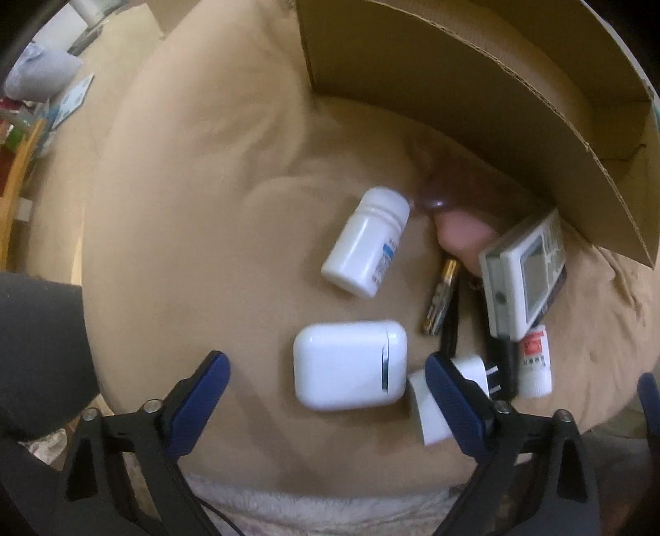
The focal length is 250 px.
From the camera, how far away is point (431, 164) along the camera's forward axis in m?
0.129

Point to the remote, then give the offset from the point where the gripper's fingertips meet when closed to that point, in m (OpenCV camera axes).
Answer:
(522, 272), offset (0.087, -0.038, -0.042)

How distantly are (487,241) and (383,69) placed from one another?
4.06 inches

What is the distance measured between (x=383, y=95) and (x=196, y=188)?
4.35 inches

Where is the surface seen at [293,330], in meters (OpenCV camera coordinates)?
(-0.017, 0.025, 0.123)

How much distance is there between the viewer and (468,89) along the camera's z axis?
6.6 cm

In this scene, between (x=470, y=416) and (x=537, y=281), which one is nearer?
(x=470, y=416)

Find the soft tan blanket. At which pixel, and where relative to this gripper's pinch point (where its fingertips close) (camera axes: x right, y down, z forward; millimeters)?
[215, 215], offset (-57, -69, -11)

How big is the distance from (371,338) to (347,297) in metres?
0.025

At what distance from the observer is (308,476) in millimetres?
124

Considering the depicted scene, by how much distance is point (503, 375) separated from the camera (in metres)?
0.125

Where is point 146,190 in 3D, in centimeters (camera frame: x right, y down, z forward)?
(-10.7, -5.3, 11.5)

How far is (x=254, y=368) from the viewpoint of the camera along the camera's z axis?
121 millimetres

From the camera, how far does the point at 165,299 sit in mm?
117

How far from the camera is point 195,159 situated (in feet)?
0.387

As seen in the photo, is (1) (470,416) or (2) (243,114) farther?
(2) (243,114)

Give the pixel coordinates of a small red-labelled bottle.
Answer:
(534, 363)

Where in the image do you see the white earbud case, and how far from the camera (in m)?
(350, 365), 0.108 m

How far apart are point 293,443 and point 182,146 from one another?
0.607 ft

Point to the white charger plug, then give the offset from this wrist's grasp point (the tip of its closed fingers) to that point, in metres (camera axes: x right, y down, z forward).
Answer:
[429,414], offset (0.051, 0.032, -0.024)

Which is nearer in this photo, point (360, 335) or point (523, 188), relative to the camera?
point (360, 335)

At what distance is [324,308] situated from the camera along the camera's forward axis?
0.125 m

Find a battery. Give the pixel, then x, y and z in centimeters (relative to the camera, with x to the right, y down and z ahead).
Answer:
(439, 297), at (6.2, 0.9, 12.9)
